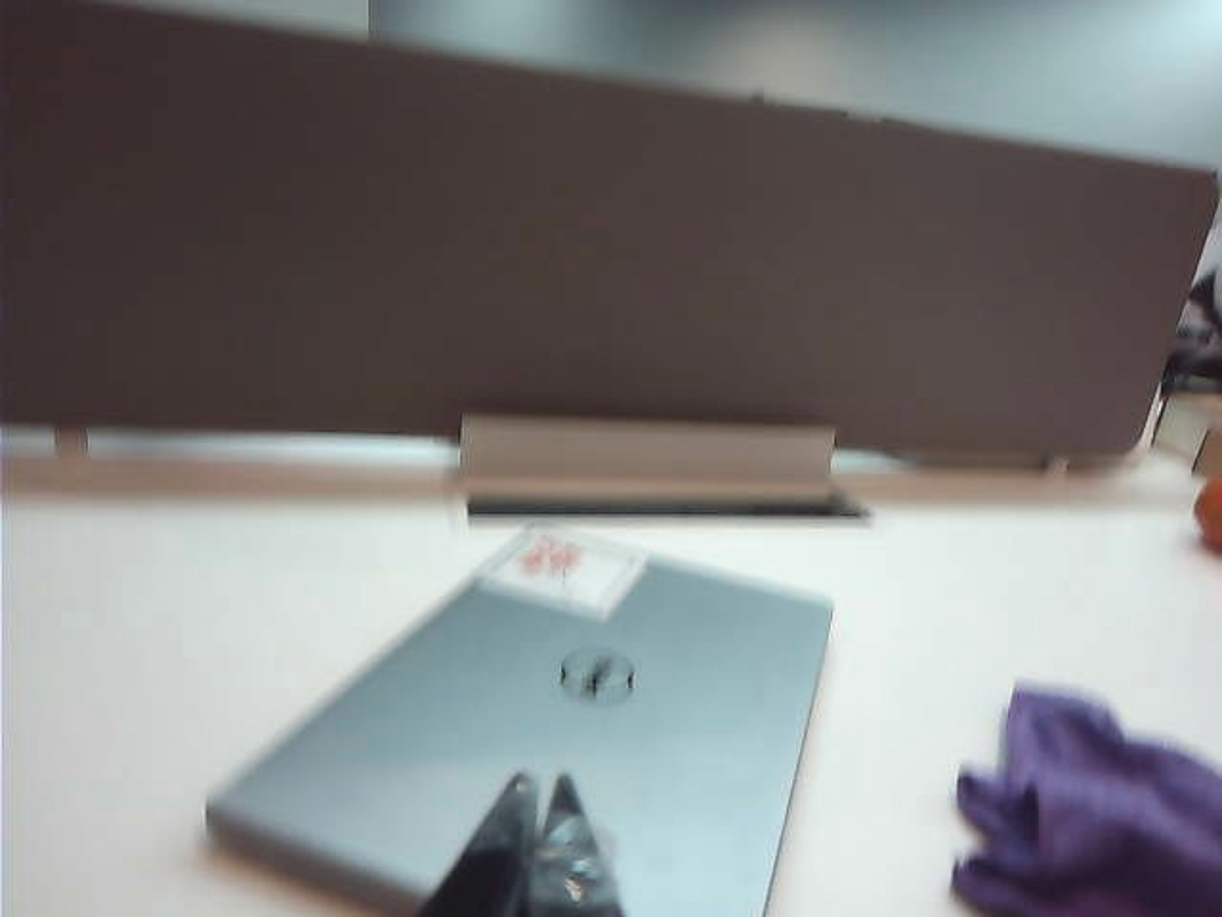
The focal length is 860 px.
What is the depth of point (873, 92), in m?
2.775
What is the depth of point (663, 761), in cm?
41.9
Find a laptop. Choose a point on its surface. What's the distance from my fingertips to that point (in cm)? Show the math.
Where the fingertips would meet: pixel (542, 808), depth ≈ 9.5 cm
Laptop: pixel (652, 679), depth ≈ 48.5 cm
Forward = object depth - fingertip depth = 48.5 - 9.5 = 39.0 cm
Right of the fingertips ≈ 2.3 cm
Down from the fingertips ≈ 8.4 cm
Straight-line distance = sqrt(forward^2 + right^2 + down^2) = sqrt(39.0^2 + 2.3^2 + 8.4^2) = 40.0 cm
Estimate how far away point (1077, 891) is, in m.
0.376
